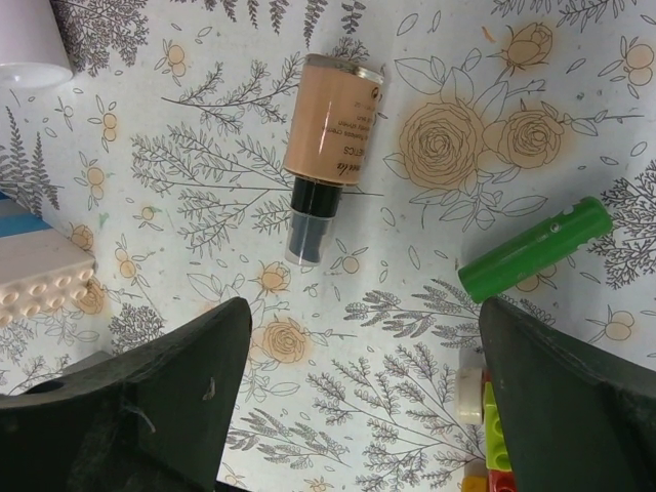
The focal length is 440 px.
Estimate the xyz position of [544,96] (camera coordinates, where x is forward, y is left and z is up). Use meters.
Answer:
(0.189, -0.096, 0.066)

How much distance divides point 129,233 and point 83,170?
4.9 cm

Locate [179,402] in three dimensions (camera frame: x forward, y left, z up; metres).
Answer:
(0.096, 0.031, -0.033)

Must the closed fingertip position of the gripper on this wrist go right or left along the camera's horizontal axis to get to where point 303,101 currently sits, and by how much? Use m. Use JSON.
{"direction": "left", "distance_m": 0.023}

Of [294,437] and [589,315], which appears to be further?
[294,437]

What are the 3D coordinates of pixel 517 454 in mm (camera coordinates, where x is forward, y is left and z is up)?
(109, -48, -54)

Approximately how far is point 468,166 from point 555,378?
0.139 m

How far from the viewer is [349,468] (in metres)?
0.266

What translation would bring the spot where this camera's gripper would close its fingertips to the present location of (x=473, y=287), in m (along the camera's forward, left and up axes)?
(0.052, -0.055, 0.001)

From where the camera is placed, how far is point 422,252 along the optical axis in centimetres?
22.3

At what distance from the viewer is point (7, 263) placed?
26.5cm

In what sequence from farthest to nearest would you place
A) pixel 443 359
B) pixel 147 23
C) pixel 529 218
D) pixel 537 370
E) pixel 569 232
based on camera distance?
1. pixel 147 23
2. pixel 443 359
3. pixel 529 218
4. pixel 569 232
5. pixel 537 370

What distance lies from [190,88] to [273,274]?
0.112 m

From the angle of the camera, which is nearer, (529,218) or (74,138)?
(529,218)

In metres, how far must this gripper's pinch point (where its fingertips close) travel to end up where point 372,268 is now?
0.087

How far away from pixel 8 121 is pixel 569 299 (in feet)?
1.164

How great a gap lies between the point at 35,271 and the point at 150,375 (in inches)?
9.10

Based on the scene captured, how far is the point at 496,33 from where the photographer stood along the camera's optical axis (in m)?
0.191

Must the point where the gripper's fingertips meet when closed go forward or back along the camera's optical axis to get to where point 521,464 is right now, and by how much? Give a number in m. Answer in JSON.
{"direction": "back", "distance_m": 0.043}

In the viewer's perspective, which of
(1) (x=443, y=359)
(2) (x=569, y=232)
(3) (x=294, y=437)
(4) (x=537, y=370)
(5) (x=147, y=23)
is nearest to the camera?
(4) (x=537, y=370)

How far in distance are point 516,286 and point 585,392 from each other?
0.475 feet

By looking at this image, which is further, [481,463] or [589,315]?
[481,463]

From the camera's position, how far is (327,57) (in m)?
0.188

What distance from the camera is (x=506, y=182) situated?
0.201 meters

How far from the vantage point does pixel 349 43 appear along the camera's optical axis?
0.216 meters

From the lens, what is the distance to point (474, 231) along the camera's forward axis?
0.211 metres

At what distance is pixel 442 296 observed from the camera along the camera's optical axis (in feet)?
0.734
